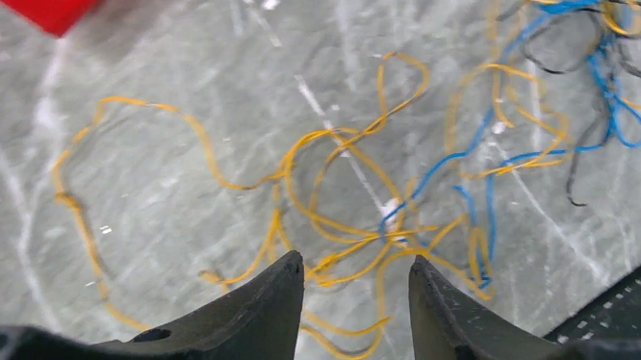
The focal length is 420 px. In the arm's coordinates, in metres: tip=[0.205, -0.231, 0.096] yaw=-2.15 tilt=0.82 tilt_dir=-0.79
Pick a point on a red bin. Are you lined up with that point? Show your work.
Red bin: at (52, 1)
Where the gripper would land if it went straight down: (328, 230)
Gap right in the picture ≈ -0.113 m
Gap up in the picture ≈ 0.098 m
Picture right, in the arm's axes = (cos(yaw), sin(yaw)) = (cos(-2.15), sin(-2.15)) = (-0.547, -0.837)
Picture up, in the arm's axes = (-sin(yaw), cos(yaw)) = (0.837, -0.547)
Move = gap right · picture right + gap up · picture up = -0.113 · (-0.547, -0.837) + 0.098 · (0.837, -0.547) = (0.144, 0.041) m
Target = tip + move = (0.205, -0.231) + (0.144, 0.041) = (0.349, -0.190) m
Distance to move = √(0.144² + 0.041²) = 0.150 m
Lined up (within 0.02 m)? 0.150 ≥ 0.02, so no
